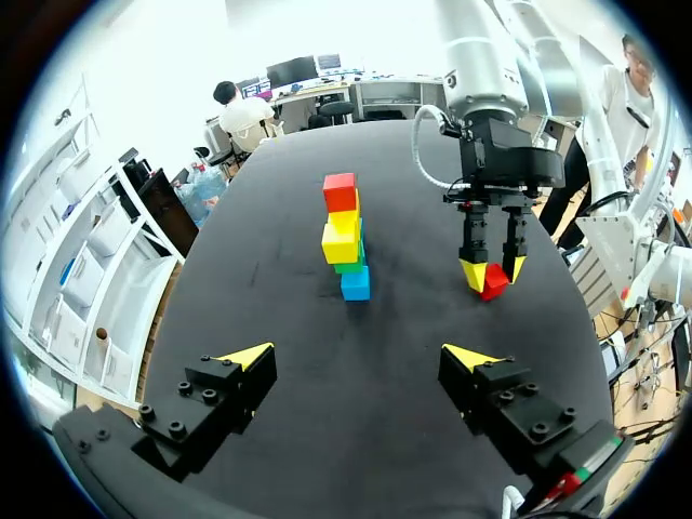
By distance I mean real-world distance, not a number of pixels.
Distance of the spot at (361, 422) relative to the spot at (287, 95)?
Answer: 2710 mm.
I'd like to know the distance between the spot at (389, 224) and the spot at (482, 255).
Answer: 170 mm.
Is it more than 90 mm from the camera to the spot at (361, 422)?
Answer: Yes.
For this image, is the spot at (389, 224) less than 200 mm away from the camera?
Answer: No.
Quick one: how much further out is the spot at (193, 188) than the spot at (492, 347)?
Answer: 1348 mm.
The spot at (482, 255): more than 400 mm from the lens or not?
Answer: No.
